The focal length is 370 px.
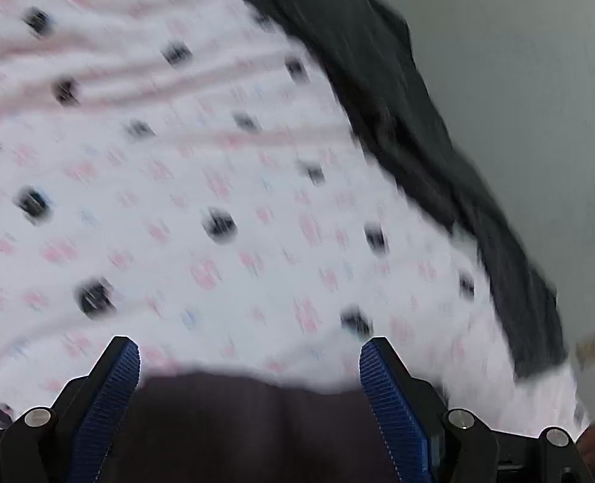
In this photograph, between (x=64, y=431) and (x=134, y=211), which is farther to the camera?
(x=134, y=211)

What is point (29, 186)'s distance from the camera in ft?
0.877

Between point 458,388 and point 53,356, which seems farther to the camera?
point 458,388

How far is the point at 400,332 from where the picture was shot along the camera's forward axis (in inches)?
13.51

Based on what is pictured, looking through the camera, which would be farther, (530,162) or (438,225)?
(530,162)

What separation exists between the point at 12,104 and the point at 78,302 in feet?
0.842

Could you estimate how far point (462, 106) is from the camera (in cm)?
132.3

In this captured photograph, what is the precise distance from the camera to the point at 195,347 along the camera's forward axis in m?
0.259

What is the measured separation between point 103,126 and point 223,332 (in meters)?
0.253

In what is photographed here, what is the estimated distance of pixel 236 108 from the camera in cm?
42.6

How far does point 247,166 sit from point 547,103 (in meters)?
1.193

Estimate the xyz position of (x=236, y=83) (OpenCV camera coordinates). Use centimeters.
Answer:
(-7.2, -19.9, 42.8)

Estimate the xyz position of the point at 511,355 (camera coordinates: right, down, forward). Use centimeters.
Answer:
(27.0, 13.6, 38.7)

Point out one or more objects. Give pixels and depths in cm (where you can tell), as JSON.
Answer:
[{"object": "dark garment", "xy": [244, 473]}, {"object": "wall", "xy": [575, 112]}, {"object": "bedsheet", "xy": [123, 155], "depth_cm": 32.8}]

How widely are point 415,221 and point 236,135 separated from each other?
24.7 centimetres

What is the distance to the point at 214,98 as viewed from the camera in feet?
1.364

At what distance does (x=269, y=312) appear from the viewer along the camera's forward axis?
0.994ft

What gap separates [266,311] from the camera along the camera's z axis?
302mm
